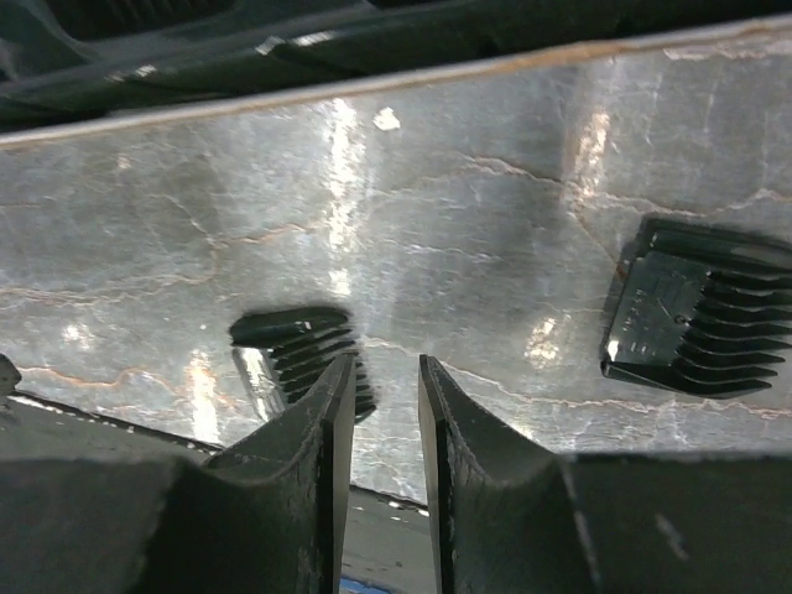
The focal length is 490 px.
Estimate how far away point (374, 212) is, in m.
0.156
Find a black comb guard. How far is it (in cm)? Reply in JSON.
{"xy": [699, 328], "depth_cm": 13.6}
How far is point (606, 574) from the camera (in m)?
0.032
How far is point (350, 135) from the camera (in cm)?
14.8
